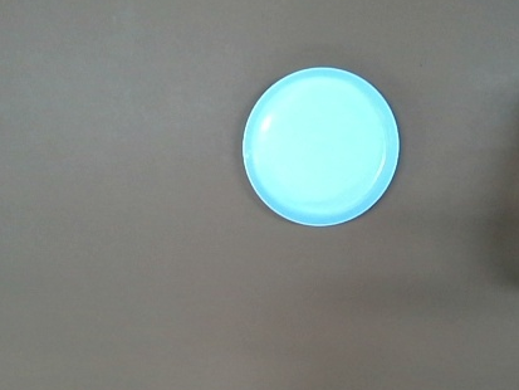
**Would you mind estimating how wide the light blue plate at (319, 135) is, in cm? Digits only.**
18.5

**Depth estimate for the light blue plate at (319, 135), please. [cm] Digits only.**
59.1

